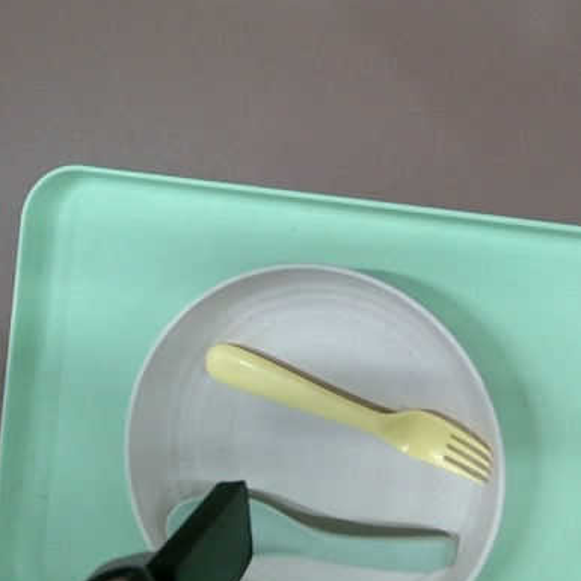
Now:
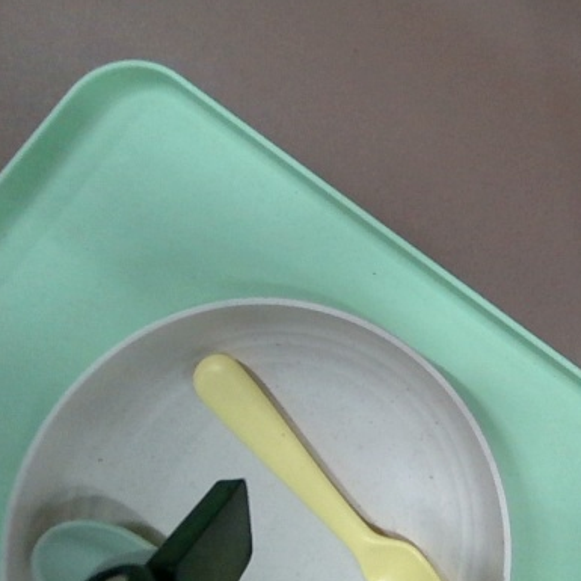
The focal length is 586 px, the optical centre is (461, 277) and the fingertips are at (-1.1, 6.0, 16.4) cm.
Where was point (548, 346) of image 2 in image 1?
[447, 209]
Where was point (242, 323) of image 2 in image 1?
[216, 314]
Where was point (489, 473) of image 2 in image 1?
[443, 335]
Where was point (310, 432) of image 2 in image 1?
[308, 367]
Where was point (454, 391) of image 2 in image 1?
[386, 283]
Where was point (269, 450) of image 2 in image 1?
[286, 395]
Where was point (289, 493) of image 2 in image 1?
[315, 417]
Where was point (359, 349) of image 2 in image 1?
[306, 288]
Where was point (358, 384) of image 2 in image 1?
[321, 314]
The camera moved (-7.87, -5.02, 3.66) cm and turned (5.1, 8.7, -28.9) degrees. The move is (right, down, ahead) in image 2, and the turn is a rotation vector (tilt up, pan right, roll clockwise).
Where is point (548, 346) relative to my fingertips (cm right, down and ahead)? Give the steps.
Match in image 1: (447, 209)
Lens distortion: small
Without the rotation = (447, 209) rotated by (-5.1, -8.7, 28.9) degrees = (383, 239)
Parallax in x = 383 - 548 = -165 px
Pixels from centre = 383 - 461 = -78 px
Depth = (focal length * move right - pixels from centre * move ahead) / parallax = (586 * (-7.87) - (-78) * 3.66) / (-165) = (-4611.82 - (-285.48)) / (-165) = -4326.34 / (-165) = 26.2 cm
Right of the camera = (x - centre x) * depth / focal length = (548 - 461) * 26.2 / 586 = 3.9 cm
Down from the camera = (y - centre y) * depth / focal length = (346 - 277) * 26.2 / 586 = 3.1 cm
From the fingertips = (right, down, depth) - fingertips = (3.9, 3.1, 26.2) - (-1.1, 6.0, 16.4) = (5.0, -2.9, 9.8) cm
Would the fingertips close on that exact spot? no
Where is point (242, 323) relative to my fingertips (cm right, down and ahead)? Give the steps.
Match in image 1: (216, 314)
Lens distortion: small
Without the rotation = (216, 314) rotated by (-5.1, -8.7, 28.9) degrees = (108, 213)
Parallax in x = 108 - 242 = -134 px
Pixels from centre = 108 - 461 = -353 px
Depth = (focal length * move right - pixels from centre * move ahead) / parallax = (586 * (-7.87) - (-353) * 3.66) / (-134) = (-4611.82 - (-1291.98)) / (-134) = -3319.84 / (-134) = 24.8 cm
Right of the camera = (x - centre x) * depth / focal length = (242 - 461) * 24.8 / 586 = -9.3 cm
Down from the camera = (y - centre y) * depth / focal length = (323 - 277) * 24.8 / 586 = 1.9 cm
From the fingertips = (right, down, depth) - fingertips = (-9.3, 1.9, 24.8) - (-1.1, 6.0, 16.4) = (-8.2, -4.1, 8.4) cm
Would the fingertips close on that exact spot? no
